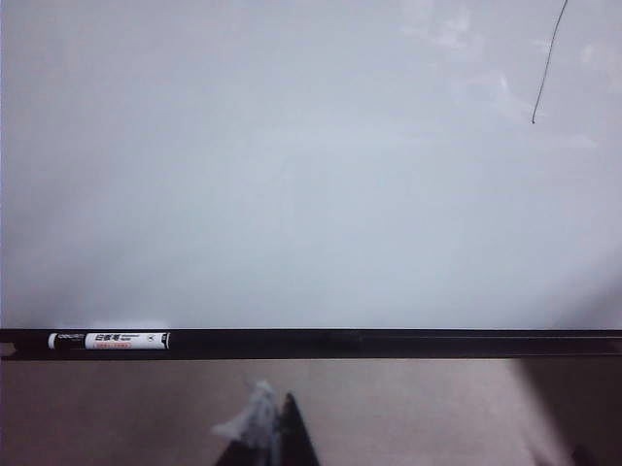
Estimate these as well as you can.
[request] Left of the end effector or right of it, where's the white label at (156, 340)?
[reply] Left
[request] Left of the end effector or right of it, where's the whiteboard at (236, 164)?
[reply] Left
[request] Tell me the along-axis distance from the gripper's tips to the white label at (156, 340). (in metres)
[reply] 0.255 m
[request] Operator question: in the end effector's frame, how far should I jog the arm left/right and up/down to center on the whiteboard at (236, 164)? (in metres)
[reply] 0.063 m left, 0.050 m down
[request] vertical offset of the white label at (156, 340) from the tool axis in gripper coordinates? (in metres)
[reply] 0.214 m down
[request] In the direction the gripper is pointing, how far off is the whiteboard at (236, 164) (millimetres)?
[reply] 289 mm
